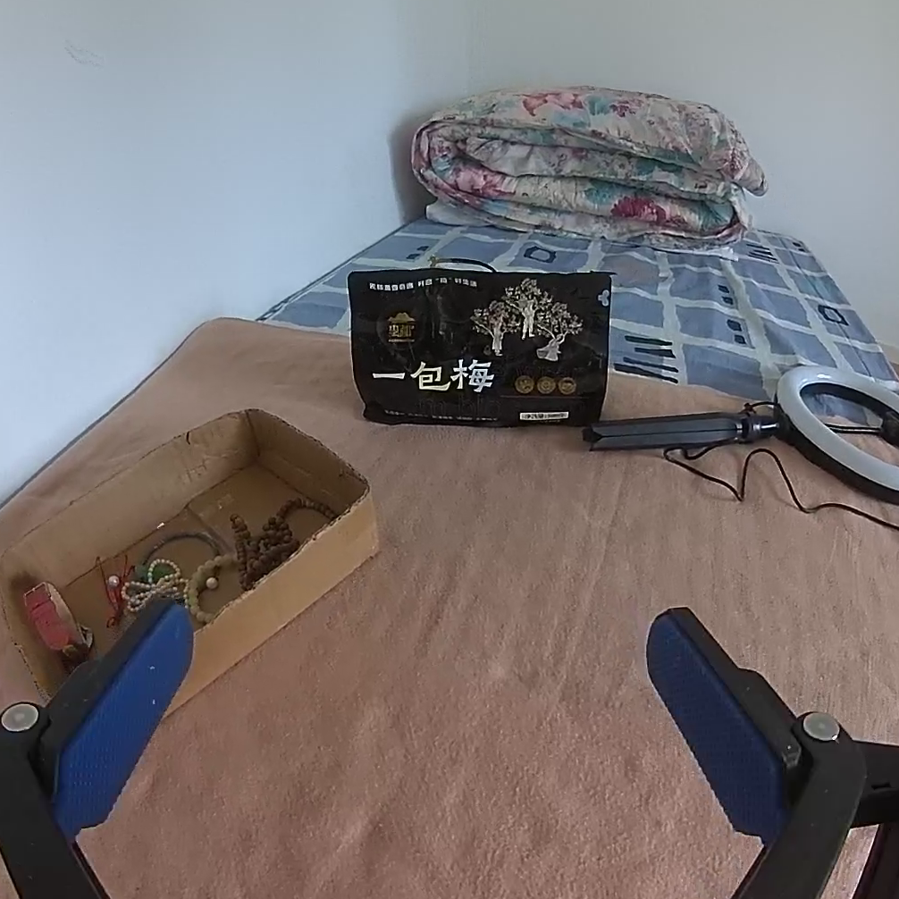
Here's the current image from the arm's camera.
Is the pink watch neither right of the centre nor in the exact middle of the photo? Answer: Yes.
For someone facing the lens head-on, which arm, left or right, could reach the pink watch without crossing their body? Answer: Right.
